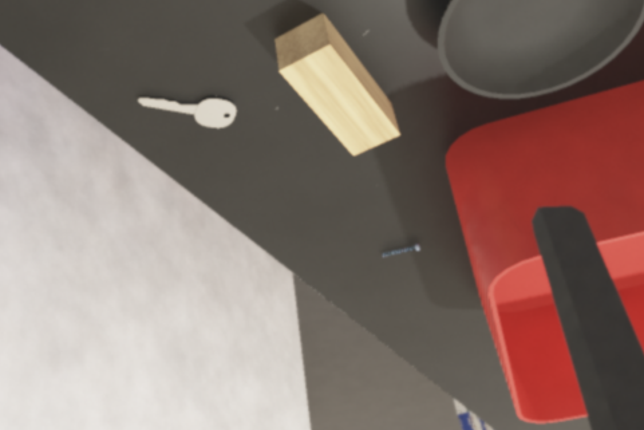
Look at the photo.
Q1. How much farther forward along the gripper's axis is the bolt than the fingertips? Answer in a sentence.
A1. For the fingertips to be even with the bolt, the arm must advance 18 cm.

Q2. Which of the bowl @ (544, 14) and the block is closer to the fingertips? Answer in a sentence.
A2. Of the block and the bowl, the manipulator's fingertips sit nearer to the block.

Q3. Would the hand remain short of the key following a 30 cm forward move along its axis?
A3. Nope.

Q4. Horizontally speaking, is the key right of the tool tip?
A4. Nope.

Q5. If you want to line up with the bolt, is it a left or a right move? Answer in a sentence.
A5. To grasp the bolt, the jaws have to slide right.

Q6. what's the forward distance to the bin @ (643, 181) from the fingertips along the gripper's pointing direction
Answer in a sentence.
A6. The remaining forward travel before the fingers are even with the bin is 14 cm.

